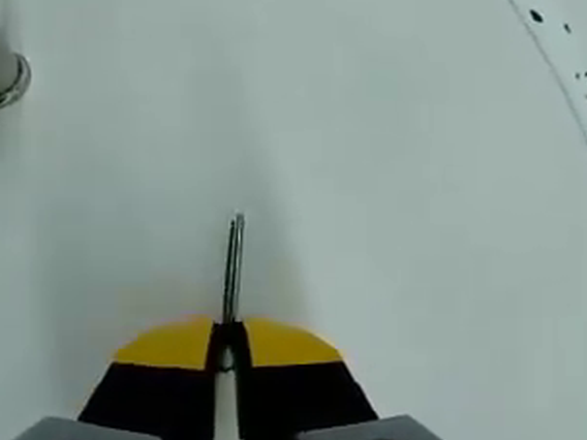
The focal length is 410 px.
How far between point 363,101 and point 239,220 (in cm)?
7.1

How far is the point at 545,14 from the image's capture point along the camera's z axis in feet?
0.71

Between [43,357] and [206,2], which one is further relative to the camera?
[206,2]

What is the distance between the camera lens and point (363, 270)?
14.7 cm

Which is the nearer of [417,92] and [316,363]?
[316,363]

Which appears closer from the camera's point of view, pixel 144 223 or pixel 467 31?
pixel 144 223

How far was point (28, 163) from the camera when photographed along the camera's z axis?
0.411 ft

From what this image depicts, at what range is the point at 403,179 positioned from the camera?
0.16m

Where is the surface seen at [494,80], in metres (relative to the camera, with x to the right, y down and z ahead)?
(0.108, -0.065, 0.186)

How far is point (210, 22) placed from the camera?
15.5 cm

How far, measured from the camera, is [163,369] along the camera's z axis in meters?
0.09

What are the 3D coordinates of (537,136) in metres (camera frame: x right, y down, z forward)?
(0.130, -0.035, 0.185)

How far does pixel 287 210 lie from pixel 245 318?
0.04 m

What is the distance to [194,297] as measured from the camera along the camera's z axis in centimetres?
13.2

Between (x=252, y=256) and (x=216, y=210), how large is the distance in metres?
0.02

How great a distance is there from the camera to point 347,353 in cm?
14.0

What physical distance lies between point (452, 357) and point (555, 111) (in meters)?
0.15
